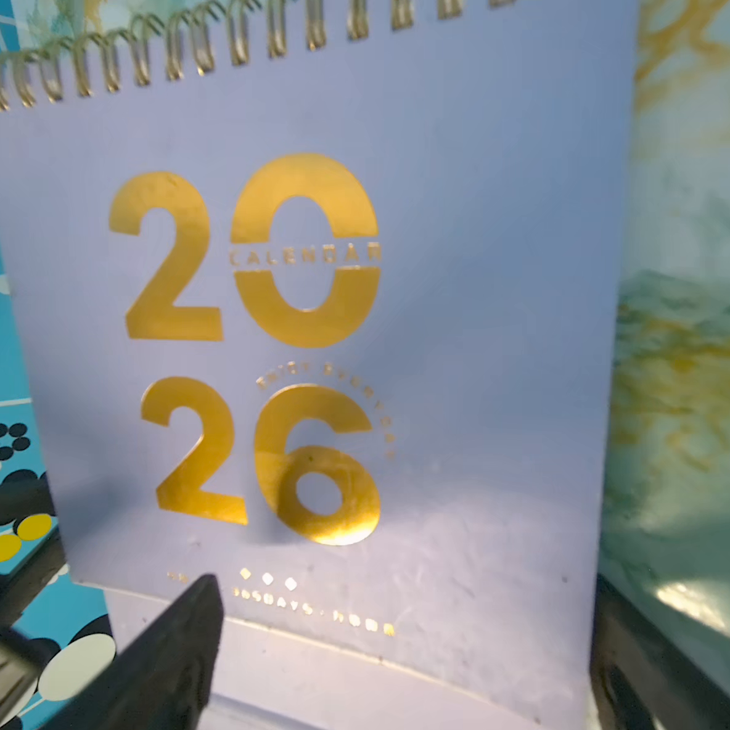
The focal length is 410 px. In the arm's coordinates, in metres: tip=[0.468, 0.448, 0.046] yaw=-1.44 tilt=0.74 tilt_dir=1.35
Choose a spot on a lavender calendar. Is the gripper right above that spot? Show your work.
Lavender calendar: pixel (444, 320)
Going straight down, the gripper lands at: (394, 593)
Error right in the image ~ 0.009 m
Error up in the image ~ 0.060 m
Image right, in the arm's axes = (cos(yaw), sin(yaw)) = (cos(-1.44), sin(-1.44)) = (0.130, -0.991)
Image up, in the arm's axes = (-sin(yaw), cos(yaw)) = (0.991, 0.130)
Move = error right * image right + error up * image up = 0.009 * (0.130, -0.991) + 0.060 * (0.991, 0.130) = (0.061, -0.001) m
Goal = tip + move = (0.468, 0.448) + (0.061, -0.001) = (0.529, 0.447) m
Distance to move = sqrt(0.061**2 + (-0.001)**2) = 0.061 m
Lined up (within 0.02 m)? 0.061 >= 0.02, so no
